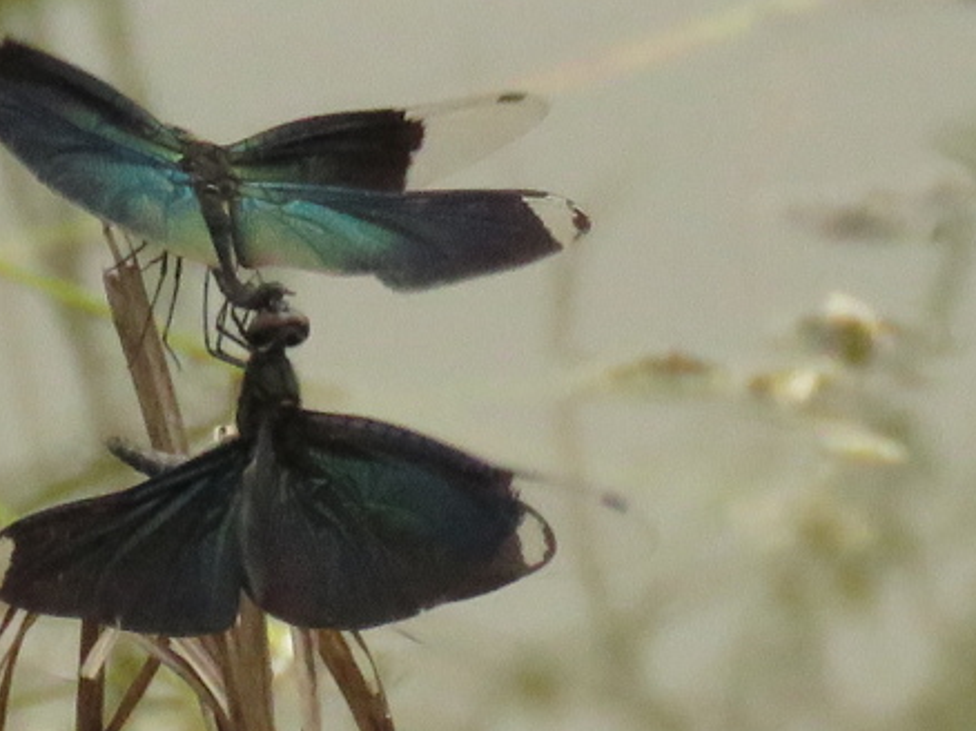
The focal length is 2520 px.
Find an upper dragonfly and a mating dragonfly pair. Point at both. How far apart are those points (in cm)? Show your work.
Upper dragonfly: pixel (268, 177), depth ≈ 30.1 cm
Mating dragonfly pair: pixel (279, 455), depth ≈ 27.4 cm
Difference in the image plane ≈ 3.2 cm
Depth difference = 30.1 − 27.4 = 2.7 cm
Straight-line distance = √(difference in the image plane² + depth difference²) = √(3.2² + 2.7²) = 4.2 cm
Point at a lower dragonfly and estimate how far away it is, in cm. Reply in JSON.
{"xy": [277, 520], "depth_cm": 26.9}
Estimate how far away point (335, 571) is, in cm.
26.8
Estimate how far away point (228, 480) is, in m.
0.27
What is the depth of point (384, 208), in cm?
29.8
